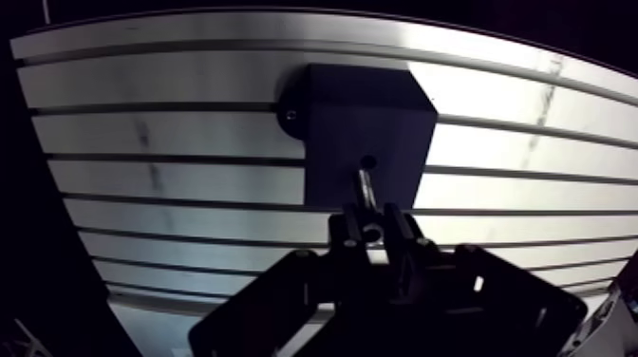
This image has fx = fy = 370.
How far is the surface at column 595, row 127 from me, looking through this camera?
27.1 cm
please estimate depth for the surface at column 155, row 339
48.1 cm
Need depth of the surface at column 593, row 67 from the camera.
23.6 cm
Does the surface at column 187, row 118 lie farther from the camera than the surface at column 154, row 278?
No
